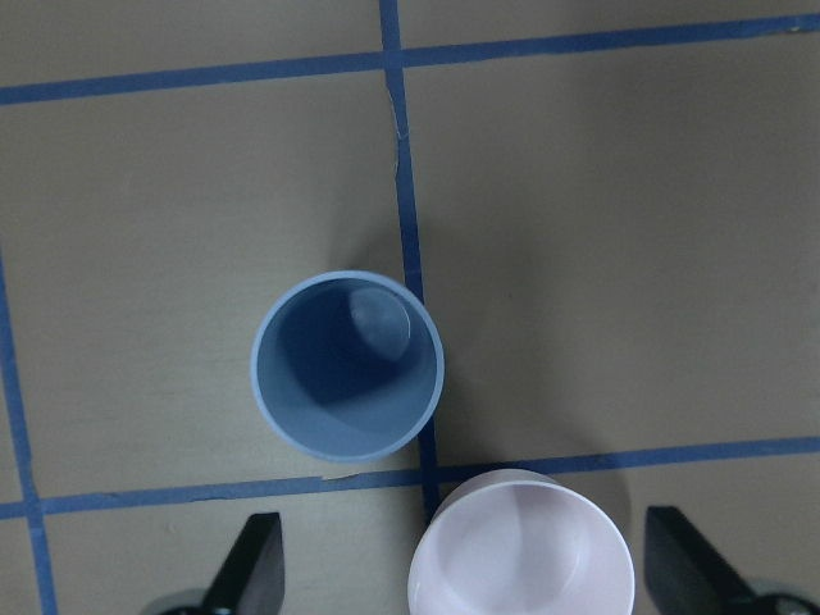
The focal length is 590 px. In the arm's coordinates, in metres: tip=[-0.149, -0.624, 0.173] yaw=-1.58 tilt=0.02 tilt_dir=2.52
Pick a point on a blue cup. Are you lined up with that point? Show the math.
Blue cup: at (349, 355)
Where the gripper would land: (439, 371)
Gap right in the image: about -0.051 m
Gap up in the image: about 0.011 m
Image right, in the arm's axes = (cos(yaw), sin(yaw)) = (cos(-1.58), sin(-1.58)) = (-0.009, -1.000)
Image up, in the arm's axes = (-sin(yaw), cos(yaw)) = (1.000, -0.009)
Move = gap right * image right + gap up * image up = -0.051 * (-0.009, -1.000) + 0.011 * (1.000, -0.009) = (0.011, 0.051) m
Goal = tip + move = (-0.149, -0.624) + (0.011, 0.051) = (-0.138, -0.573) m
Length of the move = sqrt(0.011^2 + 0.051^2) = 0.052 m
Lined up (within 0.02 m)? 0.052 >= 0.02, so no
